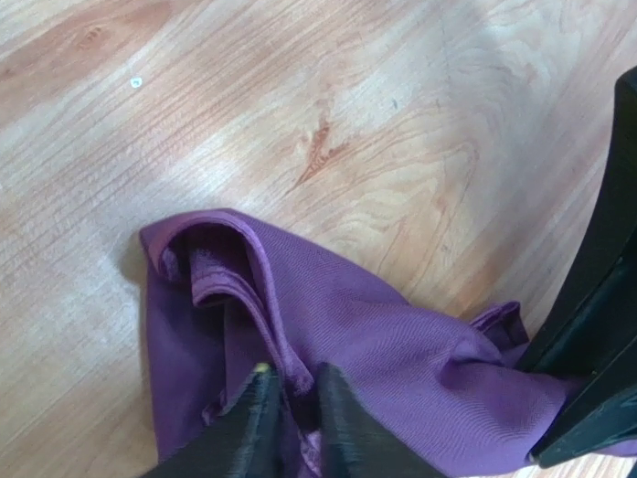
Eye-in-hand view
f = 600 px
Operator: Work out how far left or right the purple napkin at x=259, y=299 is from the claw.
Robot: left by 1.0 cm
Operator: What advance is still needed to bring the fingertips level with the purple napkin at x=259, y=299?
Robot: 1.7 cm
